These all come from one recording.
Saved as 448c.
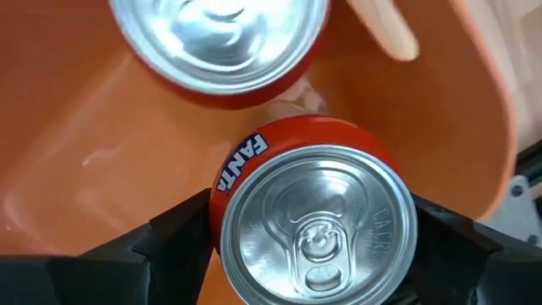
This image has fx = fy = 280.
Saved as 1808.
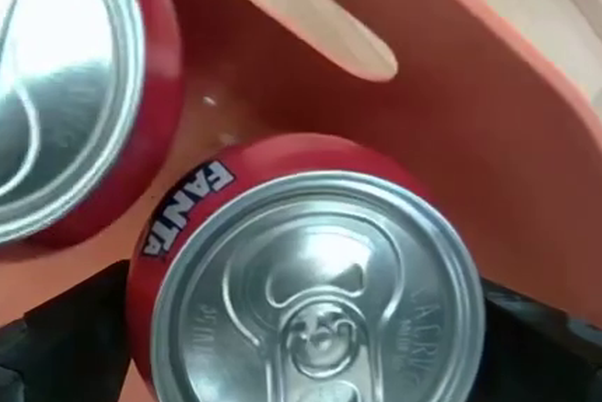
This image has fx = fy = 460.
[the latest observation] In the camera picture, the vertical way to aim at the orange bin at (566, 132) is up.
